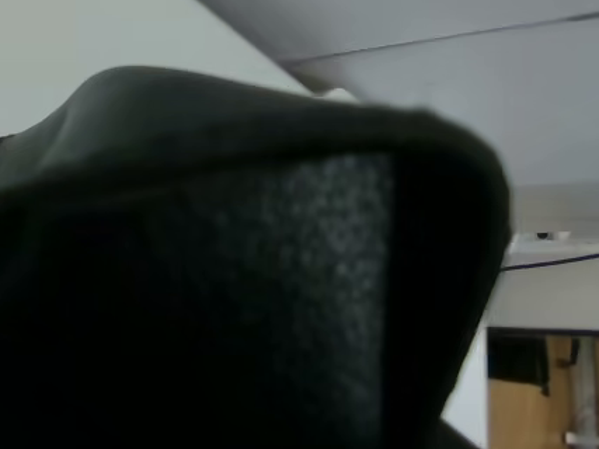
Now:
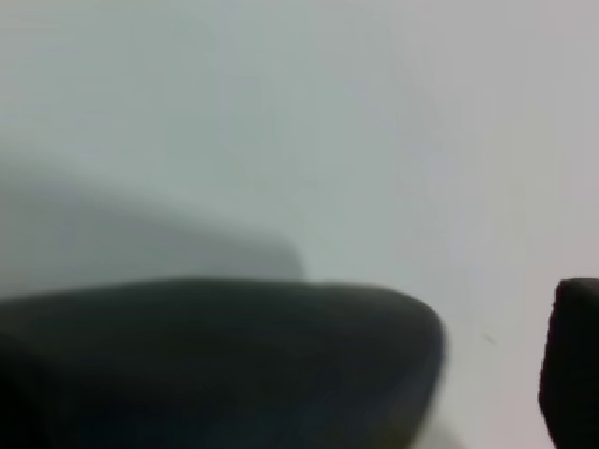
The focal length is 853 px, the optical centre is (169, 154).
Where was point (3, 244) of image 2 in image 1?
out of view
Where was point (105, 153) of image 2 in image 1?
out of view
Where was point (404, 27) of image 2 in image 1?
out of view
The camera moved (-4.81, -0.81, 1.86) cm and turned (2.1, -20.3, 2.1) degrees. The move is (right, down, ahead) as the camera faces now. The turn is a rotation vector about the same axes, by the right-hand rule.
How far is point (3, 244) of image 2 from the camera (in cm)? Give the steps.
Match in image 1: out of view, so can't triangulate
Depth by eye ≈ 18.7 cm
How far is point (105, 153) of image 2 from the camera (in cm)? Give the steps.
Match in image 1: out of view, so can't triangulate
Depth by eye ≈ 20.6 cm
